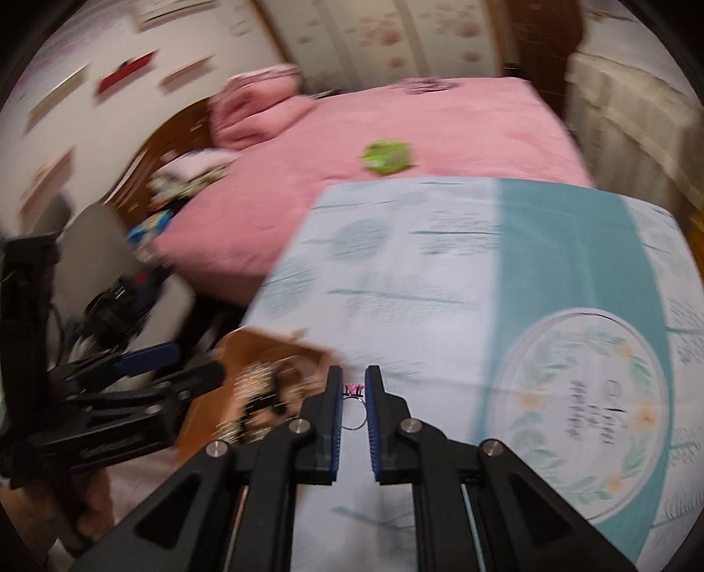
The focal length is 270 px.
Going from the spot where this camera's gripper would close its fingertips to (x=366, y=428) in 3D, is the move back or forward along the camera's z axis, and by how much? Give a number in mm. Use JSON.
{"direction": "forward", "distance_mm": 85}

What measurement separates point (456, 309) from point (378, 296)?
0.277ft

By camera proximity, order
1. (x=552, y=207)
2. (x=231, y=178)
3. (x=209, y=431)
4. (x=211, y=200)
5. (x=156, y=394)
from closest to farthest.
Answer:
(x=156, y=394), (x=209, y=431), (x=552, y=207), (x=211, y=200), (x=231, y=178)

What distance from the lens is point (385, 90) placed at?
1.366m

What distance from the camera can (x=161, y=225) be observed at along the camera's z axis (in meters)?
1.120

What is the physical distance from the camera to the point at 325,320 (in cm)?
29.6

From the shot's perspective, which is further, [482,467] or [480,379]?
[480,379]

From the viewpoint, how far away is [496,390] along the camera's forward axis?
0.194 metres

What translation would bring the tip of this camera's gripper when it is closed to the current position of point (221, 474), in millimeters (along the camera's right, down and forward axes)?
(-37, 10, -73)

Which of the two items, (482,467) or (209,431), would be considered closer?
(482,467)

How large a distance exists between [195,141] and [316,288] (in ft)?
6.162

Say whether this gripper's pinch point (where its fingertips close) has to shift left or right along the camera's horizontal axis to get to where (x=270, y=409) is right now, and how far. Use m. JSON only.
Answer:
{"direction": "left", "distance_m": 0.079}

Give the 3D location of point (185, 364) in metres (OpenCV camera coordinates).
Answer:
(-0.787, 0.287, 1.066)

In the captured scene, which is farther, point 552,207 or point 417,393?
point 552,207

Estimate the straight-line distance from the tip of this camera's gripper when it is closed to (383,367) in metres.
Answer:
0.118

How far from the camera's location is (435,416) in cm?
20.1

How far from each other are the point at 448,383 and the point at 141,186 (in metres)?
1.879

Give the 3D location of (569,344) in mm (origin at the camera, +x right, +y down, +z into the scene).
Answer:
(198, 37, 186)

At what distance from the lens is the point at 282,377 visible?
260mm

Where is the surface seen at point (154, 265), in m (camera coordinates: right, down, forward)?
(-0.858, -0.161, 0.924)

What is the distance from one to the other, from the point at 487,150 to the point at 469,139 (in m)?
0.097

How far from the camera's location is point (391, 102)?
3.742 ft

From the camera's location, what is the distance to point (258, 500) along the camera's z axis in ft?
0.159

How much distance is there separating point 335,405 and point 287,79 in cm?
217.9

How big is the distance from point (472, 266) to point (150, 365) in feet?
1.073

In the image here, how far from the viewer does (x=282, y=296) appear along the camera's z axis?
0.341 meters

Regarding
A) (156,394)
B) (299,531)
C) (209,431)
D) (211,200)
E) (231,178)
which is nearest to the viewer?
(156,394)
